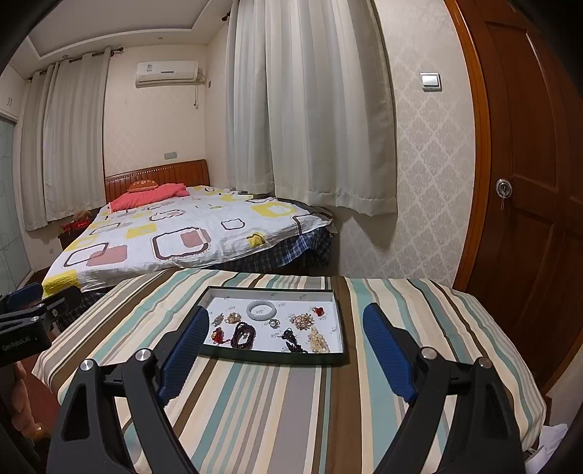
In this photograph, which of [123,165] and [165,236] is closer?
[165,236]

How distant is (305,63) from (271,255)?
1048 millimetres

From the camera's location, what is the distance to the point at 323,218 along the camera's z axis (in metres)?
1.192

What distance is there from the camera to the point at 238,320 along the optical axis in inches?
19.23

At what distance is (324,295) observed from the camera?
0.541 m

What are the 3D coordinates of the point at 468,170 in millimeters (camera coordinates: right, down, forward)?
(684, -297, 578)

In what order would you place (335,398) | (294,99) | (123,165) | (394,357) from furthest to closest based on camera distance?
(123,165) > (294,99) > (335,398) > (394,357)

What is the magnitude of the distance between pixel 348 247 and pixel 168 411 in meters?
1.120

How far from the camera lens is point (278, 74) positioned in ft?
3.550

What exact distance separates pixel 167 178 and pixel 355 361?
9.389ft

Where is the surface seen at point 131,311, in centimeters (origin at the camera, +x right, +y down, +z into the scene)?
(-42.6, 17.2, 49.7)

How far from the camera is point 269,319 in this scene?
0.496m

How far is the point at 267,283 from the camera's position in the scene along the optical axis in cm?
63.0

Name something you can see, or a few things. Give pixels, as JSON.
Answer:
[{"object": "pale bangle", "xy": [261, 309]}]

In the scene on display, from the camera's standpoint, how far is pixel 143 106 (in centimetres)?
194.9

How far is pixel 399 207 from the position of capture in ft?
2.895

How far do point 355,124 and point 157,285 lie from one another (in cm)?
97.9

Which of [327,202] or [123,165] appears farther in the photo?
[123,165]
